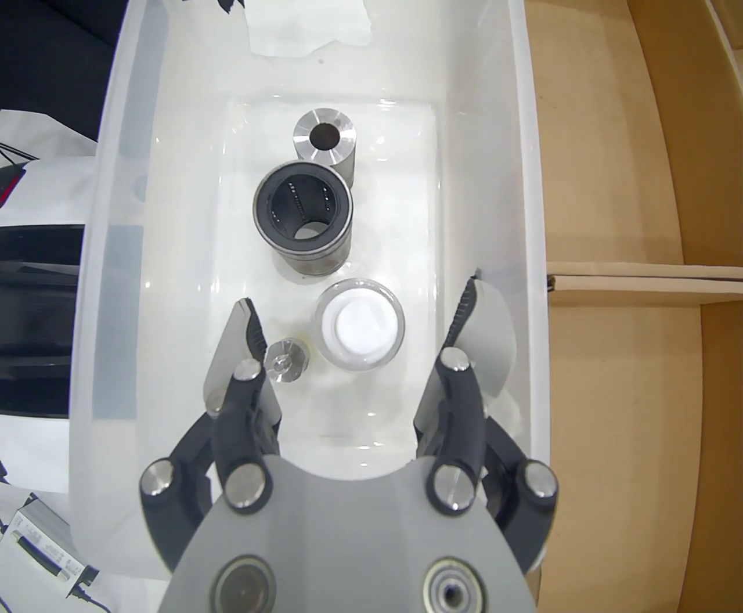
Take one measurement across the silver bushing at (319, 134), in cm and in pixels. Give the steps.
True size: about 4.0 cm
Opposite edges: (298, 122), (354, 155)
Apparent size = sqrt((354 - 298)^2 + (155 - 122)^2) = 65 px
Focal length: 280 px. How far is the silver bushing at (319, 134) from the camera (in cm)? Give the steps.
Distance from the camera = focal length * true size / apparent size = 280 * 4.0 / 65 = 17.2 cm
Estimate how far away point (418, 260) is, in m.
0.213
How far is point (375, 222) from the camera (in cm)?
21.4
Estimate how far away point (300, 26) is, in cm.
16.2
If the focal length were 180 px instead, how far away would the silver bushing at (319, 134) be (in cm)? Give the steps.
Distance from the camera = focal length * true size / apparent size = 180 * 4.0 / 65 = 11.1 cm
